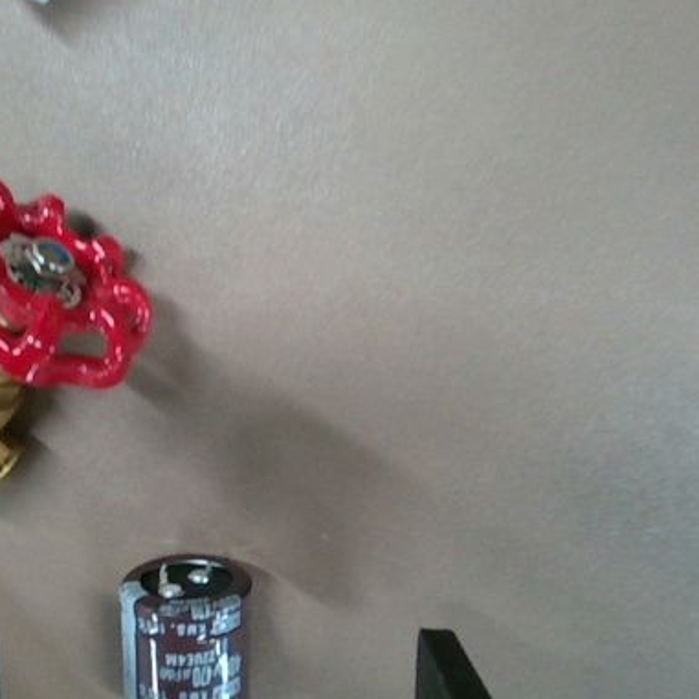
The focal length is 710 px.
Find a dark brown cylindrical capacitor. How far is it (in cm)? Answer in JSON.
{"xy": [186, 633], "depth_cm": 15.4}
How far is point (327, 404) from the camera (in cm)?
16.8
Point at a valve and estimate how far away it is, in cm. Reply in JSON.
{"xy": [32, 290], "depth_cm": 13.4}
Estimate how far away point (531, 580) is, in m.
0.169
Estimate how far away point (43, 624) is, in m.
0.189
